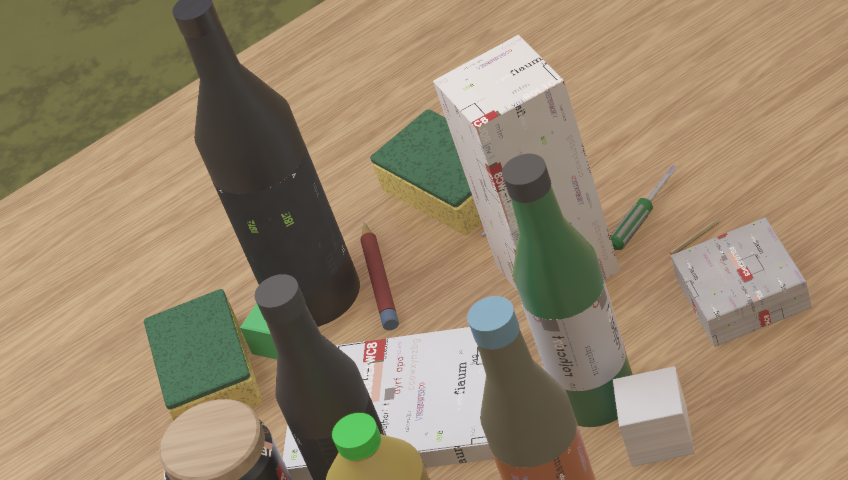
- Has the spot at [309, 412] got more than 0.7 meters of space between it and the camera? Return a boolean.
- true
- dist the box at [741, 282] to the spot at [229, 437]?
- 0.4 meters
- Give me the depth of the bottle at [564, 296].
- 1.6 meters
- What's the range from the camera to the box at [741, 282]?
- 1.7 meters
